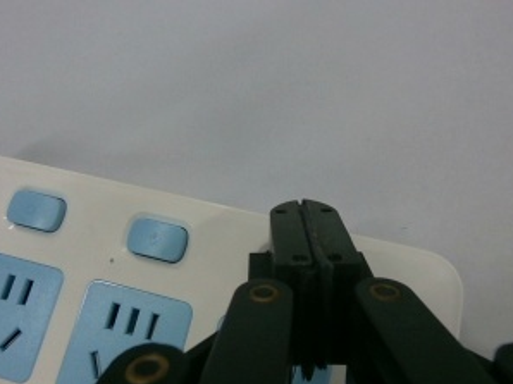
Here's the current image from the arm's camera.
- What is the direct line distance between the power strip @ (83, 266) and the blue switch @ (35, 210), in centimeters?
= 2.5
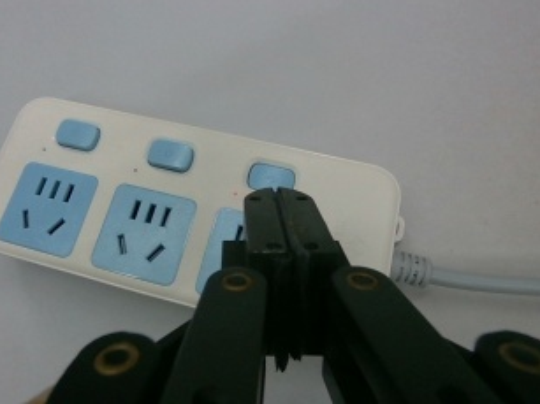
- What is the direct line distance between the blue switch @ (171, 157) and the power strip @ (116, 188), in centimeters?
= 2.5
